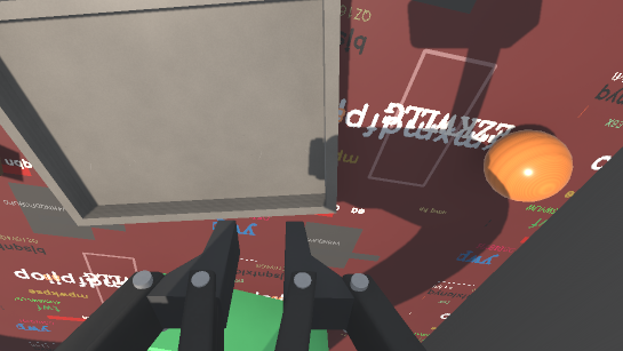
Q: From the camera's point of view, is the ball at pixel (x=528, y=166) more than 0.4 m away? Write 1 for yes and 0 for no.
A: 0
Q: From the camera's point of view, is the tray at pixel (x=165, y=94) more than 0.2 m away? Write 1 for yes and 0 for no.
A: 0
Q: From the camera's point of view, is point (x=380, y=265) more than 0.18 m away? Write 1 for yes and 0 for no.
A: 1
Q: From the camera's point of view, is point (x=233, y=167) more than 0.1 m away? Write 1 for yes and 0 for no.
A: 1
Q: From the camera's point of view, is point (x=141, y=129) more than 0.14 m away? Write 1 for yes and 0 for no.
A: 1
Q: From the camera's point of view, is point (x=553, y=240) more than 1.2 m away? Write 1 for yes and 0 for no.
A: 0
